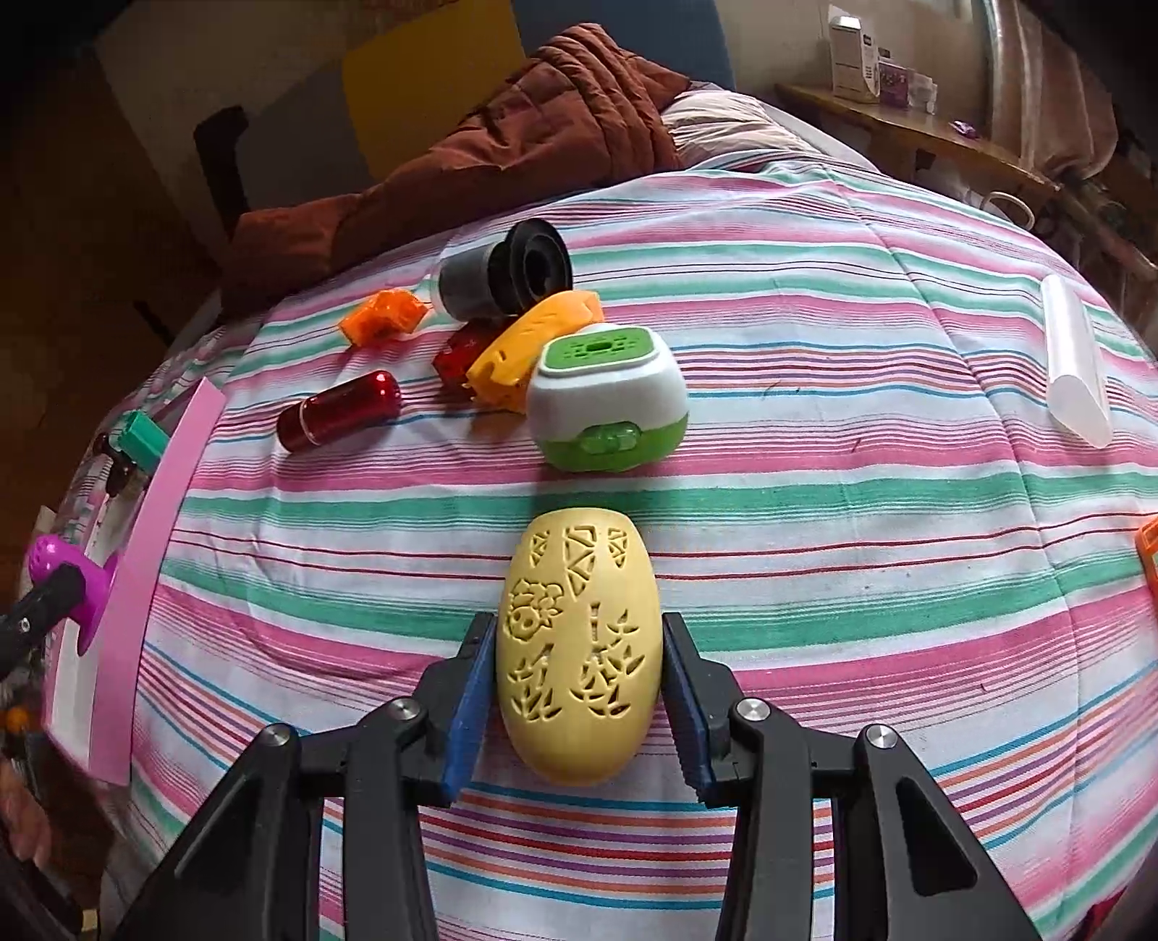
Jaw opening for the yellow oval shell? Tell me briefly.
I'd put it at 4.0 centimetres.

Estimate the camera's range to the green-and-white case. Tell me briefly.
12.3 centimetres or so.

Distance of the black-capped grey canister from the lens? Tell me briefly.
It's roughly 18.7 centimetres from the lens.

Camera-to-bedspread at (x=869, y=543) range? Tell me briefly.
I'd say 12.5 centimetres.

